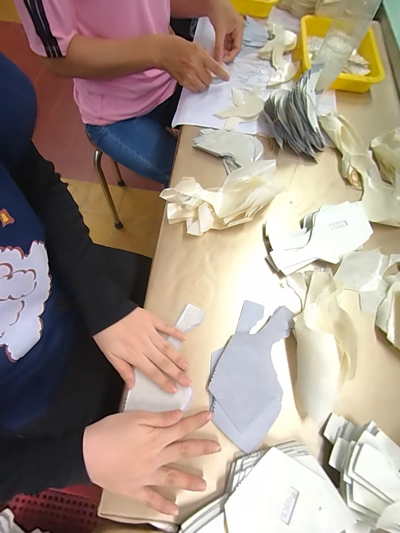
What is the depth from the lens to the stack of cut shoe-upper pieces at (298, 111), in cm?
50.2
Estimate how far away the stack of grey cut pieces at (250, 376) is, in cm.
35.0
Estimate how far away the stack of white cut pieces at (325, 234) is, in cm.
43.2
